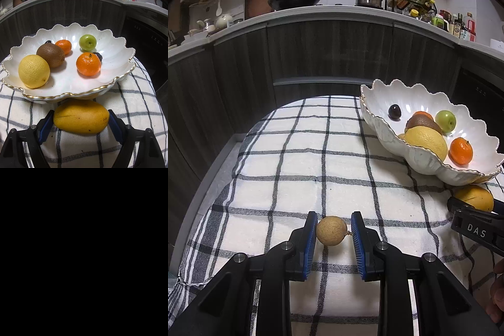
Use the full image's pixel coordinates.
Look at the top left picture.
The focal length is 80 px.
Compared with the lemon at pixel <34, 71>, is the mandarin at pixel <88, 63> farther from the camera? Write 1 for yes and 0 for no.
1
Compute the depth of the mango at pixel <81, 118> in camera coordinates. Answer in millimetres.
85 millimetres.
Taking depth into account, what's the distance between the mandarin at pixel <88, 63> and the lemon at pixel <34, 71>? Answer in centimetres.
8.8 centimetres.
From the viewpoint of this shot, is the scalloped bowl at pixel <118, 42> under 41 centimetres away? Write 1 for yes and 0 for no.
1
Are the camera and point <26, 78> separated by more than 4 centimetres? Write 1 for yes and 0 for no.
1
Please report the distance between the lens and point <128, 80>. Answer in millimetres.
172 millimetres.
